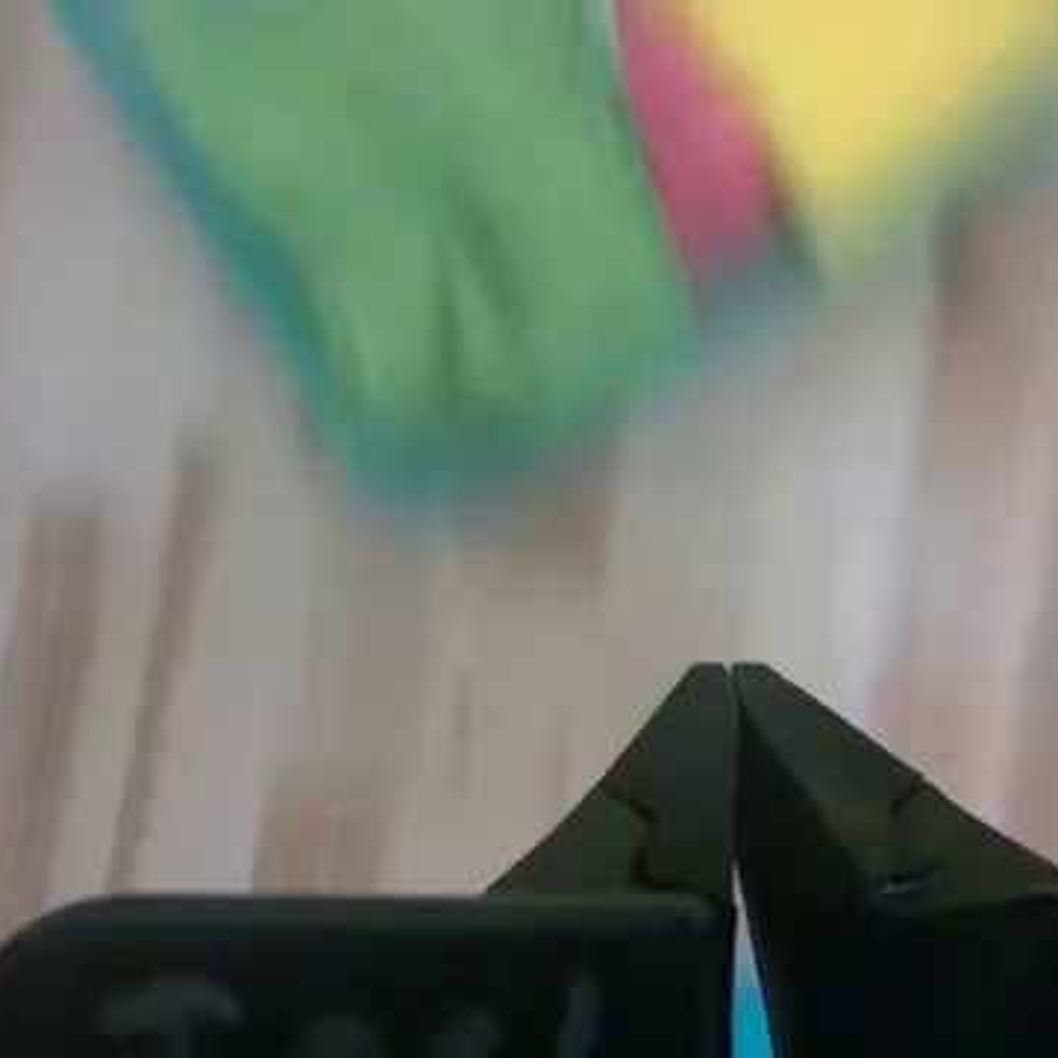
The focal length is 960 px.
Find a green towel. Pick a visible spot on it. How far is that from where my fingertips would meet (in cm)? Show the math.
Where the fingertips would meet: pixel (722, 695), depth ≈ 10.9 cm
Green towel: pixel (404, 127), depth ≈ 29.2 cm
Ahead = object depth - fingertip depth = 29.2 - 10.9 = 18.3 cm
Right of the fingertips ≈ -8.0 cm
Down from the fingertips ≈ -14.3 cm
Distance = √(ahead² + right² + down²) = √(18.3² + (-8.0)² + (-14.3)²) = 24.6 cm
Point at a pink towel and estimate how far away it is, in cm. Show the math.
Location: (703, 151)
Opposite edges: (643, 145), (745, 115)
Apparent size = √((745 - 643)² + (145 - 115)²) = 106 px
True size ≈ 3.1 cm
Distance = focal length × true size / apparent size = 960 × 3.1 / 106 = 28.1 cm
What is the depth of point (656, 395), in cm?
29.4
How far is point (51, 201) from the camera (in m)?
0.30
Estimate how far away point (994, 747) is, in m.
0.29
